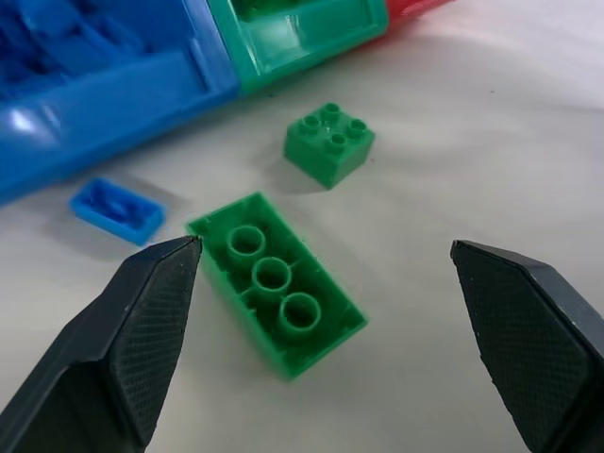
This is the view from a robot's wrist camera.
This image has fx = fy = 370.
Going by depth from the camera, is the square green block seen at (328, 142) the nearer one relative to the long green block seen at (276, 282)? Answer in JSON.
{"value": false}
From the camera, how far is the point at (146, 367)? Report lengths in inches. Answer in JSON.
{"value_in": 2.6}
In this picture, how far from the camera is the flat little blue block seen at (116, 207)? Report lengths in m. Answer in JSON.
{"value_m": 0.153}
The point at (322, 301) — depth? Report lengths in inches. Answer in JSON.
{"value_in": 5.1}
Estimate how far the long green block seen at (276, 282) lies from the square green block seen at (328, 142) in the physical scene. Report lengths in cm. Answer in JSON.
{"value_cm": 7.6}
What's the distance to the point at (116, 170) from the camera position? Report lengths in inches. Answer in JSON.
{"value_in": 6.8}
